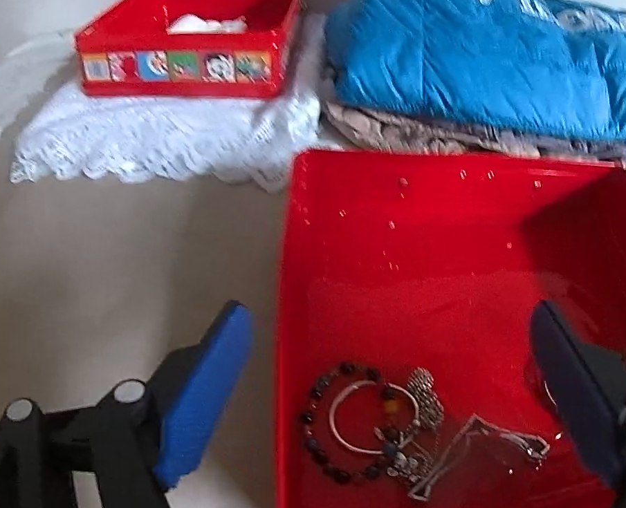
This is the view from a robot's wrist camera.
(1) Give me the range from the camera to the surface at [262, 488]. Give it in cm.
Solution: Estimated at 20.0 centimeters.
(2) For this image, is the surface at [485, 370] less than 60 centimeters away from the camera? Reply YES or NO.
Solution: YES
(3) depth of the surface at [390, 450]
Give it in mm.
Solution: Somewhere near 210 millimeters.
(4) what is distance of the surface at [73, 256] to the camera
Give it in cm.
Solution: It's roughly 29.3 centimeters from the lens.
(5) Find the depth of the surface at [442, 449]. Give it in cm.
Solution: The surface at [442, 449] sits about 21.0 centimeters away.
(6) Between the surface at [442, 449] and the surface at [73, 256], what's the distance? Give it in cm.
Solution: Straight line: 28.5 centimeters.
